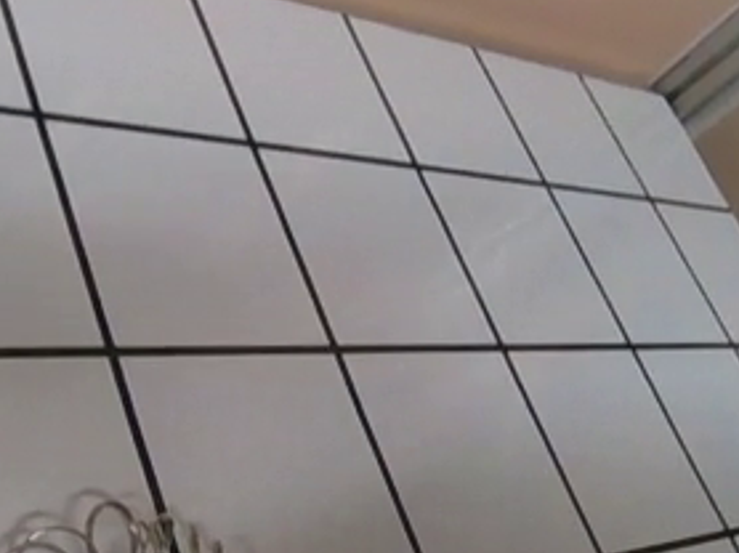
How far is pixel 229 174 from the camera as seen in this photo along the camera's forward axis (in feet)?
1.401

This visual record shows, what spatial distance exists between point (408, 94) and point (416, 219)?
8.9 centimetres

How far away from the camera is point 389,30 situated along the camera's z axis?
1.896 ft

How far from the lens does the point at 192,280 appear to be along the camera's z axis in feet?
1.245

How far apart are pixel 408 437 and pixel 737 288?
333 millimetres

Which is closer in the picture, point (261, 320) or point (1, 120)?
point (1, 120)

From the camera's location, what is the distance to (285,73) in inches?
19.49

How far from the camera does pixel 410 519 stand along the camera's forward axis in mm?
380

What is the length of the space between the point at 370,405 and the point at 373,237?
0.296 feet

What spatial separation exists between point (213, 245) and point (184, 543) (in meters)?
0.126

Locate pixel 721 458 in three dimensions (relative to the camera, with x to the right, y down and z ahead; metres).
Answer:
(0.171, 0.091, 0.542)

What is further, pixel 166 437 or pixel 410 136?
pixel 410 136

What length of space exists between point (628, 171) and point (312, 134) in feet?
0.834

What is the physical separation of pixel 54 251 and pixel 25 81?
0.077 meters

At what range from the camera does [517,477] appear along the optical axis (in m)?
0.433

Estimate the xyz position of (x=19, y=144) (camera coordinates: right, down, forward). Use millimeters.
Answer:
(-123, -47, 364)

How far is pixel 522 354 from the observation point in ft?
1.589

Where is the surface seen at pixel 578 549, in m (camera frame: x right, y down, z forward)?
(0.083, 0.110, 0.430)

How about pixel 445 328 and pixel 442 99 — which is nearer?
pixel 445 328

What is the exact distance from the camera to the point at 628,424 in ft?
1.660

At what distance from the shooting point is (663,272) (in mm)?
617

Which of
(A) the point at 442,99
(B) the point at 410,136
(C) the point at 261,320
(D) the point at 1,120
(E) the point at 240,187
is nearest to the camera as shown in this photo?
(D) the point at 1,120

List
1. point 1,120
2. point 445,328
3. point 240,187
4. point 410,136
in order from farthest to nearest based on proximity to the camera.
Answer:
point 410,136 > point 445,328 > point 240,187 > point 1,120
